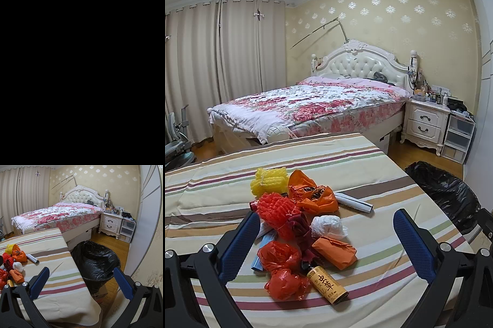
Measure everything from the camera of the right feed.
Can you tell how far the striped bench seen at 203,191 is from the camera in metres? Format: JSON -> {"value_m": 0.312}
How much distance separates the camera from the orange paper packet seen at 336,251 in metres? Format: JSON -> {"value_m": 0.182}
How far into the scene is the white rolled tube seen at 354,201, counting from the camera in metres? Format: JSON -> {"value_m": 0.266}
